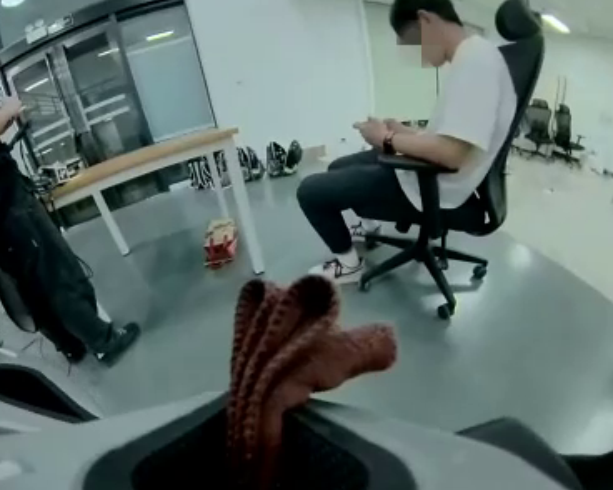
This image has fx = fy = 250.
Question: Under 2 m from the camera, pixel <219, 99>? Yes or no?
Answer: No

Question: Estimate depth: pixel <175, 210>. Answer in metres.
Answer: Around 2.43 m

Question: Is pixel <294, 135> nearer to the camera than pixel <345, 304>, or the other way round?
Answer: Pixel <345, 304>

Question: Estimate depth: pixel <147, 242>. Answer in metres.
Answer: Around 1.86 m

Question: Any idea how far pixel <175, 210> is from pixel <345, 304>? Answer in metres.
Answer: Around 2.13 m

